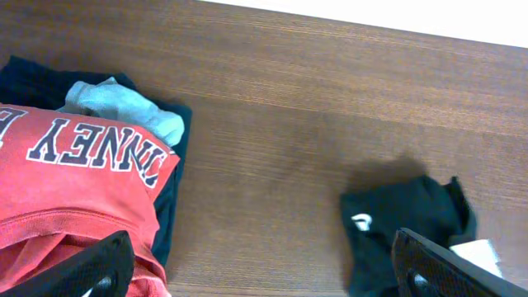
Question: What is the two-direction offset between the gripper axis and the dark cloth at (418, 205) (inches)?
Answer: Right 7.7 inches; down 5.6 inches

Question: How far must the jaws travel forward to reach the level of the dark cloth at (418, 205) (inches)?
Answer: 7.9 inches

